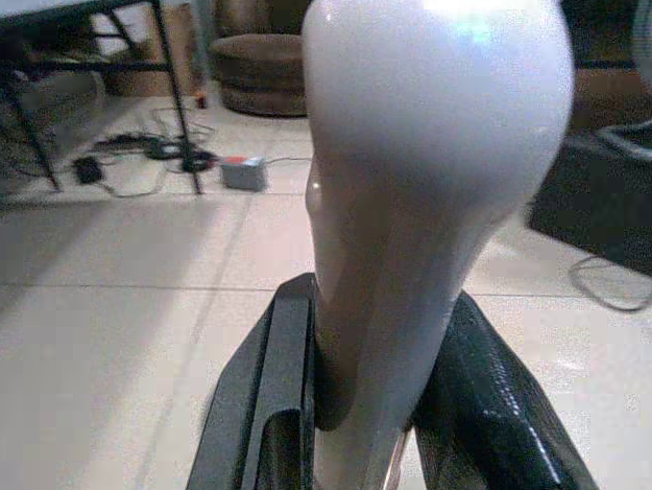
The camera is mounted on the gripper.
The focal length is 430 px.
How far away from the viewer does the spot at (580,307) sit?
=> About 98.3 centimetres.
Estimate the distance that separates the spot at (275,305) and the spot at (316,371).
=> About 1.5 centimetres.
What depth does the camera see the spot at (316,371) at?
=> About 6.9 centimetres.
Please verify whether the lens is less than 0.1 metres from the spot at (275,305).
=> Yep.
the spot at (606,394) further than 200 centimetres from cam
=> Nope.
